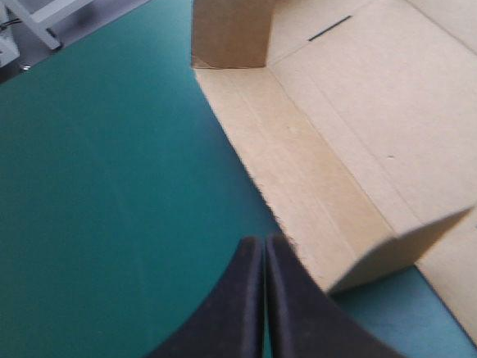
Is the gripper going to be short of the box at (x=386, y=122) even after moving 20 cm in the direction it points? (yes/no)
Yes.
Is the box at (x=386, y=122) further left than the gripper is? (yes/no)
No.
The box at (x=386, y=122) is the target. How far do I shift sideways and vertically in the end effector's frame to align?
Right 13.1 cm; down 4.0 cm.
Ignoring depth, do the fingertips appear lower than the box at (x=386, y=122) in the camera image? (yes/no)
Yes.
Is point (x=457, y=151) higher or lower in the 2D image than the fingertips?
Higher.
